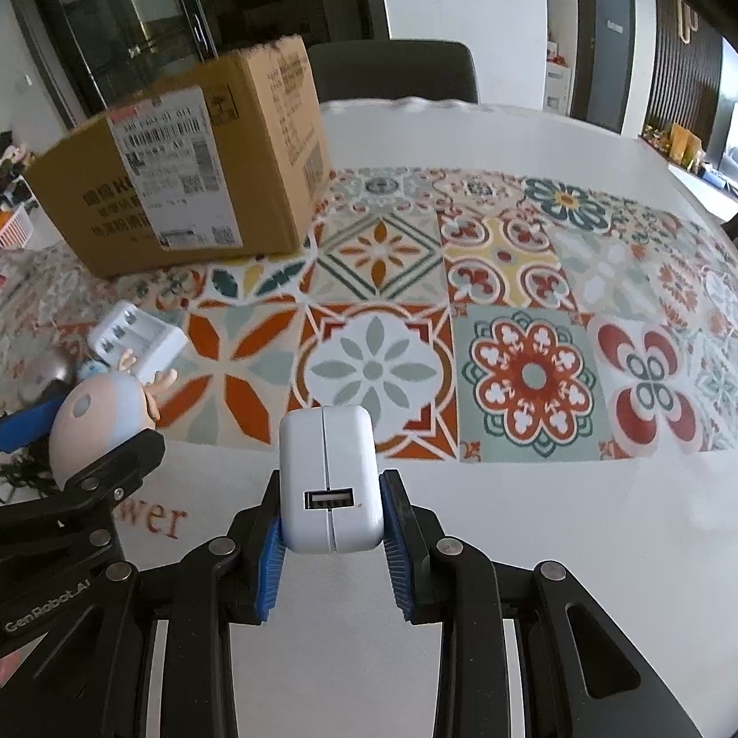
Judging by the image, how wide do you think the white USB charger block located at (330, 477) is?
1.1 inches
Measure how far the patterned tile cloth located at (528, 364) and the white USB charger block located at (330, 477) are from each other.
5.6 inches
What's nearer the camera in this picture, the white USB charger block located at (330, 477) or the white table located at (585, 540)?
the white USB charger block
